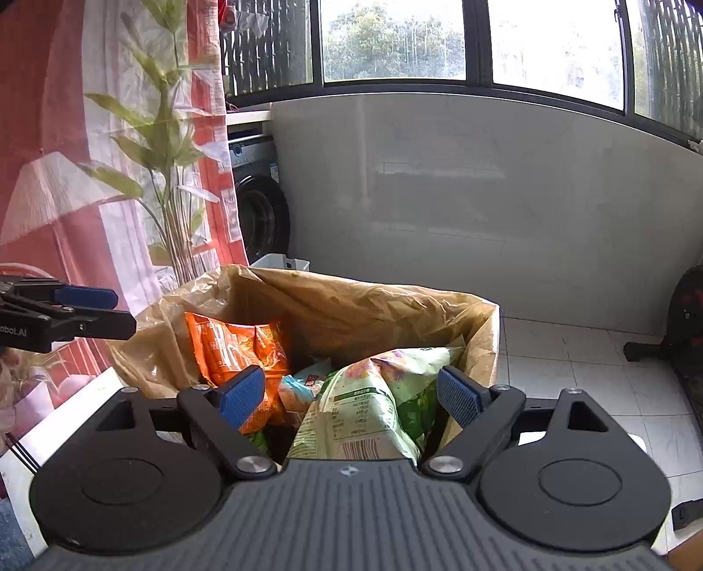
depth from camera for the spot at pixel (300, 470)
About 55 millimetres

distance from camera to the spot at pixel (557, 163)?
About 1043 millimetres

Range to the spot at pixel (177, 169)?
About 620 millimetres

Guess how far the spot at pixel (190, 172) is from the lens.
About 655 millimetres

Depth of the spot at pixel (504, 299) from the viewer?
About 1414 millimetres

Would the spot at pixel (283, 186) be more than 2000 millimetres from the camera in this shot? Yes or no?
No

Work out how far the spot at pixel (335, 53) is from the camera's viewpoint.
About 1222 millimetres

